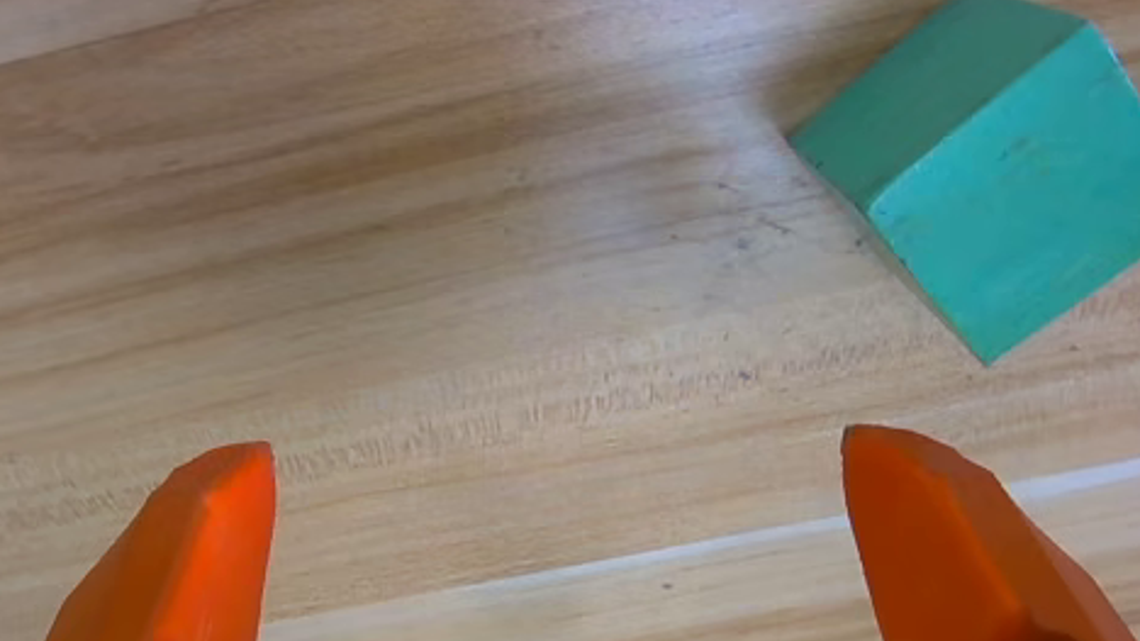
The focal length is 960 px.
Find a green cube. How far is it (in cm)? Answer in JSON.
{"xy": [997, 166], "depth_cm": 14.6}
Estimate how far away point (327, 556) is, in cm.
23.3
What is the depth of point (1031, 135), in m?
0.14
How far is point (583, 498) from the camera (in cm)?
22.6
